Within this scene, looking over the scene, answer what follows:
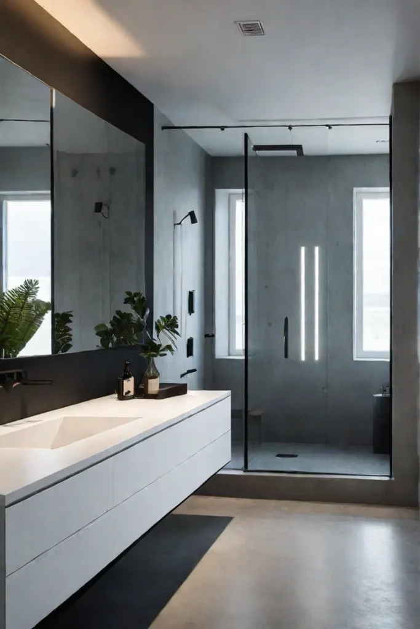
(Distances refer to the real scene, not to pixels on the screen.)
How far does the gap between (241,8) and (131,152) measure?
1306 millimetres

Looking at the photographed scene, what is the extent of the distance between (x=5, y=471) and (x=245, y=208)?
3512 millimetres

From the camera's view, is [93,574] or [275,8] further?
[275,8]

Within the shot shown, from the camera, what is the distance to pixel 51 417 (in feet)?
10.1

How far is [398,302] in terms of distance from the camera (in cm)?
462

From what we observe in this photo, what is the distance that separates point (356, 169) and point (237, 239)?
117 centimetres

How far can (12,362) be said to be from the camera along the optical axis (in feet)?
9.68

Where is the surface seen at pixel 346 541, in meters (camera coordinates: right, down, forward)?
(0.73, 1.21, 3.91)

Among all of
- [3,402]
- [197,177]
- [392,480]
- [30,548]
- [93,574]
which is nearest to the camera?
[30,548]

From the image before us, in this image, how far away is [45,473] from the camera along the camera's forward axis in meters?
1.98

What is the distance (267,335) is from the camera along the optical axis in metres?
5.33

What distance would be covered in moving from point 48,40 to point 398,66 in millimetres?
1955

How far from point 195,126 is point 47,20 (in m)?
2.17

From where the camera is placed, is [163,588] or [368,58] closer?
[163,588]

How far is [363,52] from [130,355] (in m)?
2.17

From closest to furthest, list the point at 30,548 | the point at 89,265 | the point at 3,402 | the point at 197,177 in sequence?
the point at 30,548 → the point at 3,402 → the point at 89,265 → the point at 197,177

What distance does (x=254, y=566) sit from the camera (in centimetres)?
352

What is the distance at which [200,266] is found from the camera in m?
6.33

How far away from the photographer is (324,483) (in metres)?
4.75

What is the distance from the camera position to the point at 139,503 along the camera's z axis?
2717 mm

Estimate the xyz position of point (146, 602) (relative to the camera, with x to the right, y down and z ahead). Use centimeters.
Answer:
(-27, 121, 308)

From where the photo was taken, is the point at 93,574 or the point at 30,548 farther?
the point at 93,574

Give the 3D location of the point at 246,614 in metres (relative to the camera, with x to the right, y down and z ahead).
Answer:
(0.15, 1.21, 2.95)
